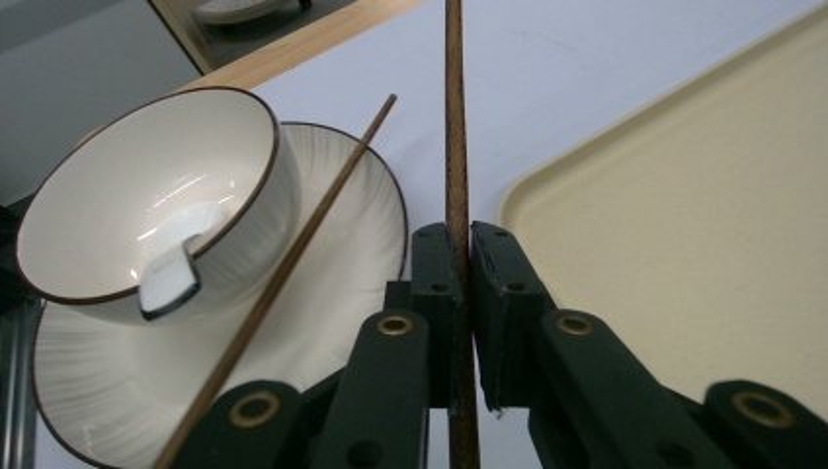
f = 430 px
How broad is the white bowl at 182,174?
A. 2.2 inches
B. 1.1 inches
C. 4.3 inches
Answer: C
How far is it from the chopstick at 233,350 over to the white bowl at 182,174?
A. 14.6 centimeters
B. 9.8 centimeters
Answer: B
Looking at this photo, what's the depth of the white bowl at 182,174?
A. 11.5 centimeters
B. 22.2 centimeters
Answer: B
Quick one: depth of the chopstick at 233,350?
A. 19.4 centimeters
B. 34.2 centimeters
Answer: A
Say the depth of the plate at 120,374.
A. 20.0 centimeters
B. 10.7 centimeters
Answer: A
